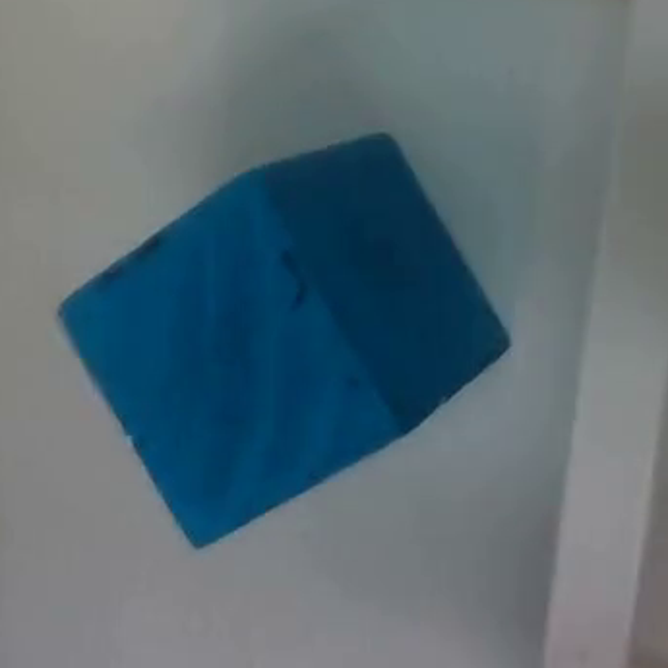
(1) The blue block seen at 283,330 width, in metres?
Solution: about 0.049 metres
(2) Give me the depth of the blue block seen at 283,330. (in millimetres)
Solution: about 192 millimetres
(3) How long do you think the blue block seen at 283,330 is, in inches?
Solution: about 2.8 inches
